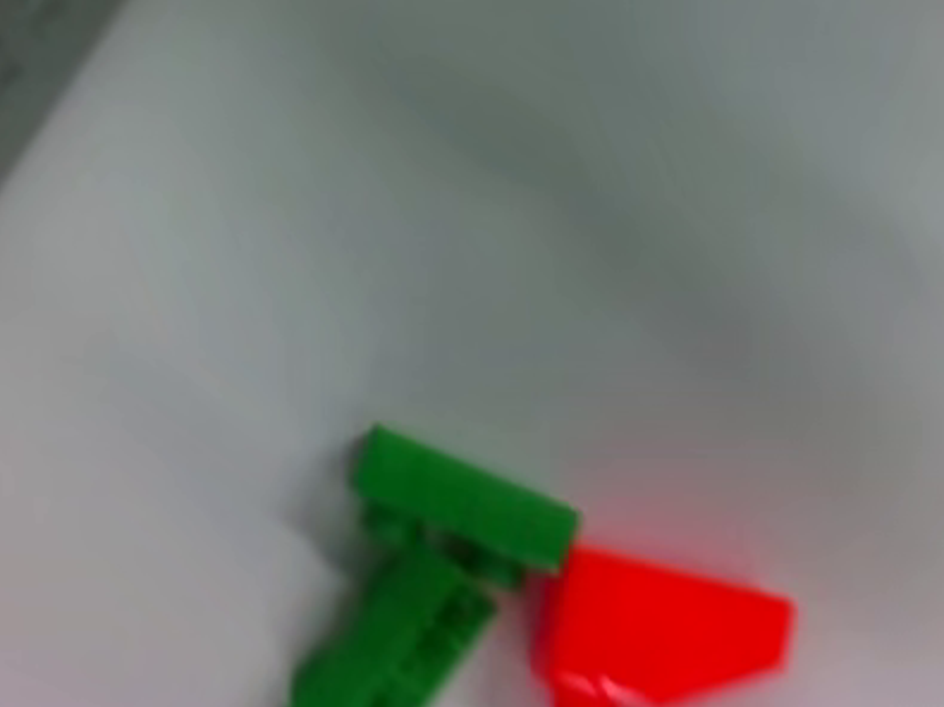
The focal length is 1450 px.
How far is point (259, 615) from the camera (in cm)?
21.1
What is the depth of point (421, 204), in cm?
22.4
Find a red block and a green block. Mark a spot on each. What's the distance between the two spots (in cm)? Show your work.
Red block: at (665, 643), depth ≈ 19.9 cm
Green block: at (431, 583), depth ≈ 20.0 cm
Gap across the image ≈ 3.3 cm
Depth gap = 20.0 − 19.9 = 0.1 cm
Distance = √(gap across the image² + depth gap²) = √(3.3² + 0.1²) = 3.3 cm
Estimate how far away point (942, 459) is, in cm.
22.2
